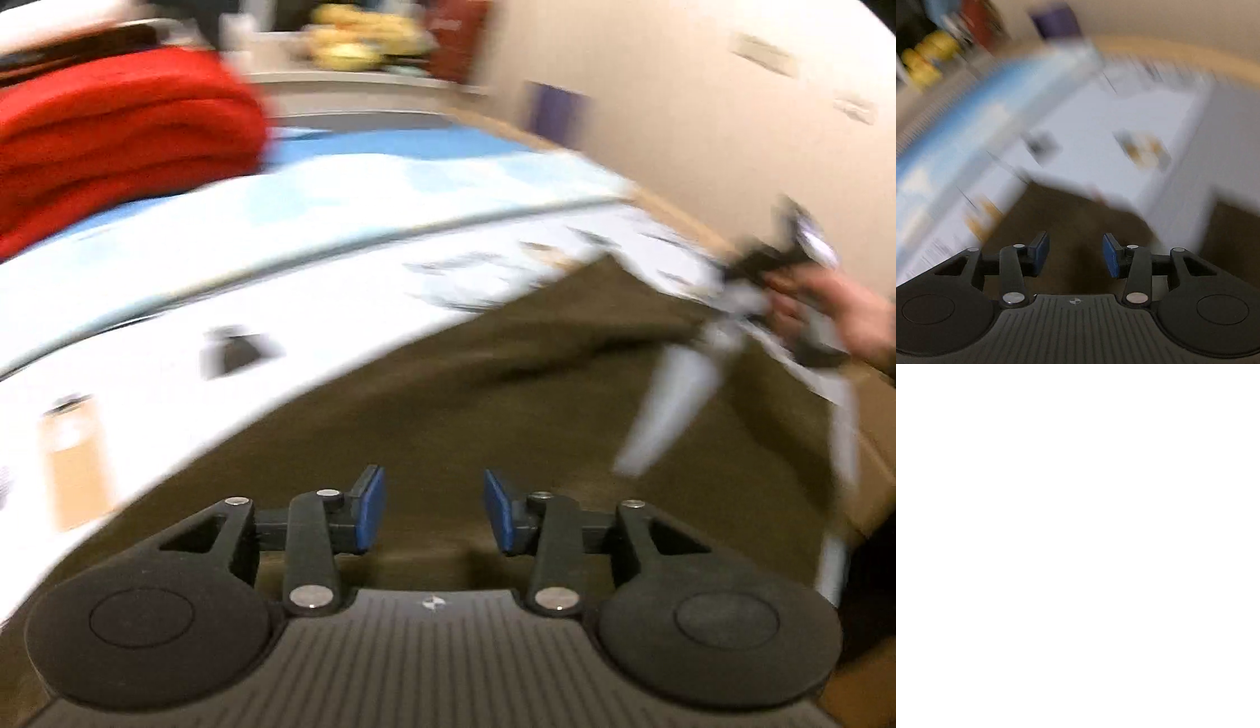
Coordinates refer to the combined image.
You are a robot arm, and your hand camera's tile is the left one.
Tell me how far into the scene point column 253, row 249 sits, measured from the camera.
43.1 cm
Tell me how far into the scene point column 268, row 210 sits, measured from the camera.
50.5 cm
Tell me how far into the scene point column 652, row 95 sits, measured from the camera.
107.5 cm
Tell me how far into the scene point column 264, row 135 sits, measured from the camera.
56.2 cm
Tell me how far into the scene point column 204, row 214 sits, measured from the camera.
47.1 cm
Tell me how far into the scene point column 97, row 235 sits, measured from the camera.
39.7 cm
